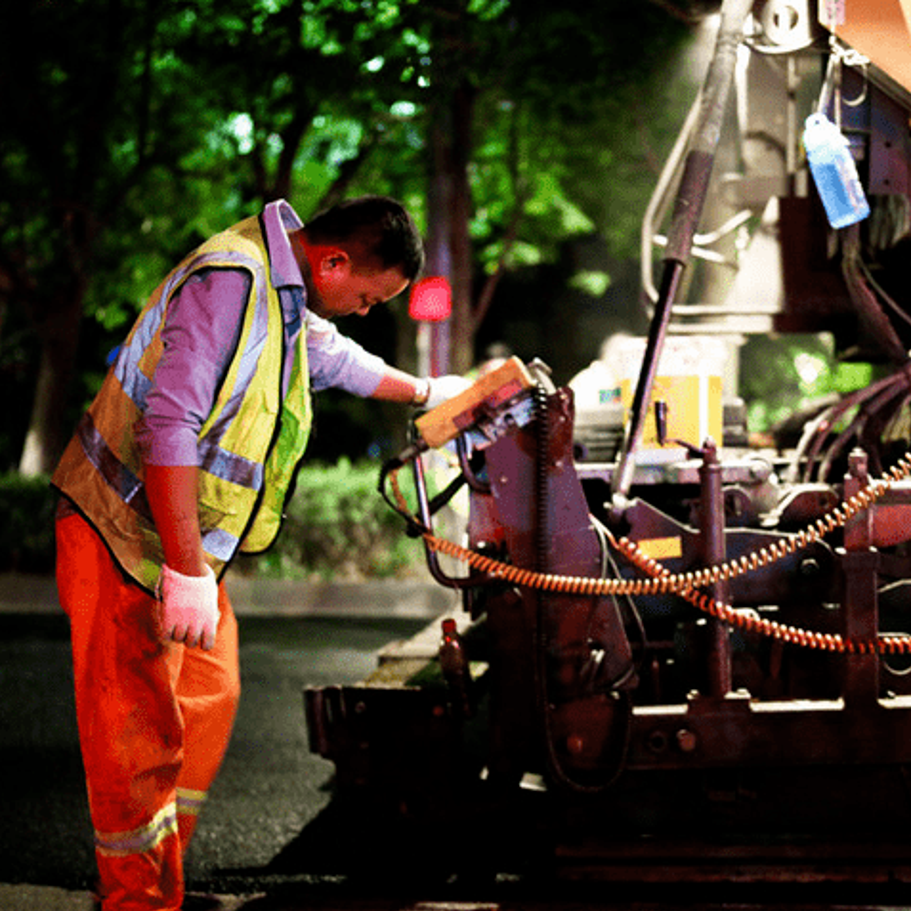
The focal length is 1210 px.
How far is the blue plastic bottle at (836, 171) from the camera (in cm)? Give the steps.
Endpoints: (815, 112), (851, 225)
Physical size ≈ 39.4 cm
Size in pixels = √((851 - 815)² + (225 - 112)²) = 119 px
Distance from the camera = focal length × physical size / size in pixels = 1210 × 39.4 / 119 = 400.6 cm
